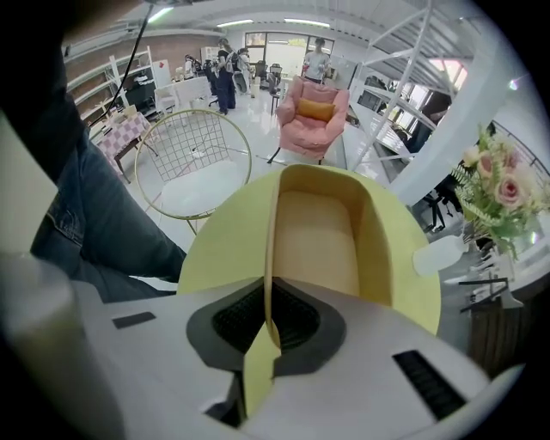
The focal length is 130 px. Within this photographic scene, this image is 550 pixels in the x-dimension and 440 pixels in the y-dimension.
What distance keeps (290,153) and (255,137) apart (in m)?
0.640

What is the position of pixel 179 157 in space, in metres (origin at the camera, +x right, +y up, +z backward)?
(-1.229, 0.755, -1.414)

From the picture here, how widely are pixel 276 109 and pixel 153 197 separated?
1.492 meters

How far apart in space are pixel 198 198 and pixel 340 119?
55.14 inches

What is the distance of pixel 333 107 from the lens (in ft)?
3.412

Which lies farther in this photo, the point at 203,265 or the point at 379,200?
the point at 379,200

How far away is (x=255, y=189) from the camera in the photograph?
261 mm

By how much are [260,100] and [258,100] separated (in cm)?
12.8

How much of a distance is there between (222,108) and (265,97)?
6.206 feet

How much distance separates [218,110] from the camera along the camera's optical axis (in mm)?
2293

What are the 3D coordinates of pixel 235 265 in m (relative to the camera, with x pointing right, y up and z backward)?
(-0.057, -0.077, -0.185)

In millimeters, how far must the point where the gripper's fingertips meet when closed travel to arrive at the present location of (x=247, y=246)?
100

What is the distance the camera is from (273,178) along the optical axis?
27.8 centimetres

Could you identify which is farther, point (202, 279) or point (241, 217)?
point (241, 217)

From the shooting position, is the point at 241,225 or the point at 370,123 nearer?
the point at 241,225

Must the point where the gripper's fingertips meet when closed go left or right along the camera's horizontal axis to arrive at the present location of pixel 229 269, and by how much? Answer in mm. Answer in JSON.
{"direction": "left", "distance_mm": 58}

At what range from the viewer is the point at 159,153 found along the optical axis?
57.50 inches

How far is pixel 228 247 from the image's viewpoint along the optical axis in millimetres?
199

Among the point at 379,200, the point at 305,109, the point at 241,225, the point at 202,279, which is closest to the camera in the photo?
the point at 202,279

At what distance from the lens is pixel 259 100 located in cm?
294.6

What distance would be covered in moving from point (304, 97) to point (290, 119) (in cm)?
39.4

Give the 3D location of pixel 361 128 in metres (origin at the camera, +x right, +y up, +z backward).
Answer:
(2.102, 2.036, -2.357)

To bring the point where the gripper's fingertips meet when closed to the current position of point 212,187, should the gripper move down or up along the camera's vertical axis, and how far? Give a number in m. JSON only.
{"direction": "up", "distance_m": 0.180}

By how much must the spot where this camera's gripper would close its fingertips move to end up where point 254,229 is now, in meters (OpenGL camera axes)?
(-0.022, 0.027, -0.109)

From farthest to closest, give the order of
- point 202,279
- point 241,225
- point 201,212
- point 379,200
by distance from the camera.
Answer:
point 201,212 → point 379,200 → point 241,225 → point 202,279

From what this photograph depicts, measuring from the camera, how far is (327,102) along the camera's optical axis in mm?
1073

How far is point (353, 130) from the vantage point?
2193 mm
